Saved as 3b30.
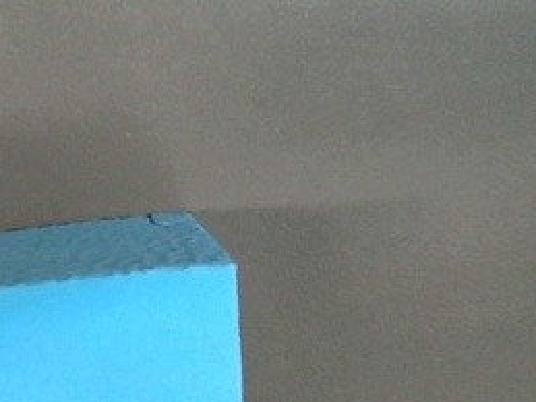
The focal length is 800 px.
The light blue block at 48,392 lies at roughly 118 millimeters from the camera.
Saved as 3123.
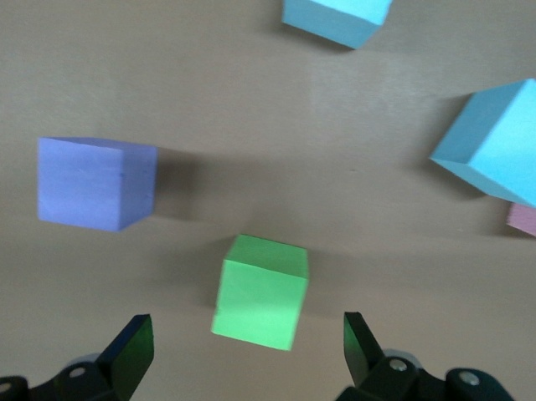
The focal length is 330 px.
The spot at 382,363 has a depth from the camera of 107 millimeters.
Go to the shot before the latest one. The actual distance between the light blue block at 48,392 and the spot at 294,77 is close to 91 millimeters.
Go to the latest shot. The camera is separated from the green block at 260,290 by 217 millimeters.
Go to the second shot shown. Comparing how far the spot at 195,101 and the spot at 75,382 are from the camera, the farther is the spot at 195,101.
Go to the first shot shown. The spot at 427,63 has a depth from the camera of 183 millimeters.
